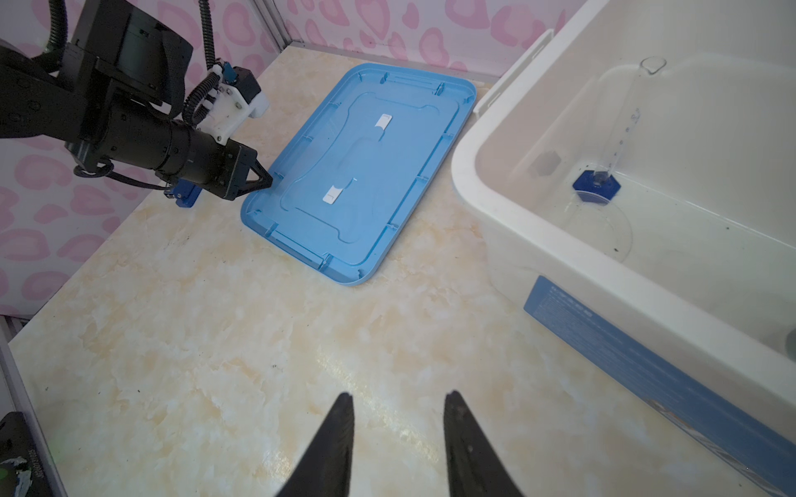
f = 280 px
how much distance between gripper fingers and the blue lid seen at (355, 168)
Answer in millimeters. It measures 357 mm.
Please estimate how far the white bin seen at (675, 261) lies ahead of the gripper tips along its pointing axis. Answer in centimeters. 16.5 cm along the approach axis.
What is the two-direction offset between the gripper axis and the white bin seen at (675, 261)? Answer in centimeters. Move the gripper 26.7 cm to the right and 4.0 cm down.
